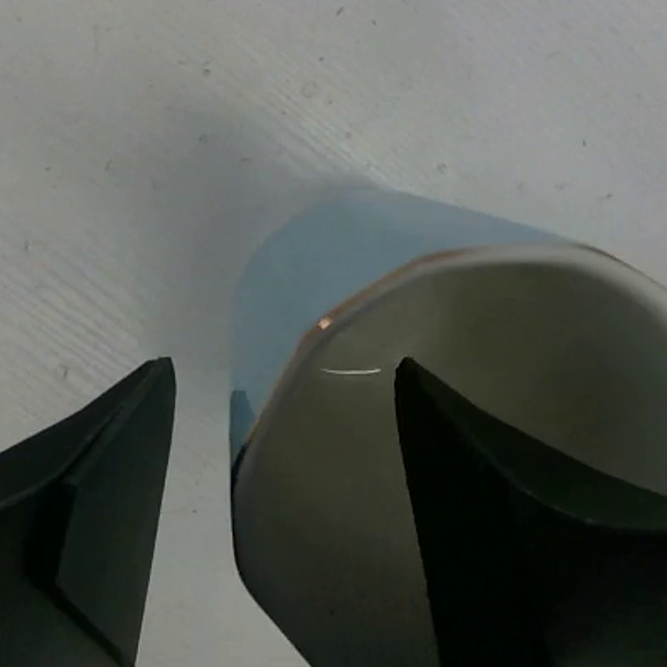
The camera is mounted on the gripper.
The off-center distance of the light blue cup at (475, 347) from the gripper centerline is 5.7cm right.
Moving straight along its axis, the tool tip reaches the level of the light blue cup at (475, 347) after 2.6cm.
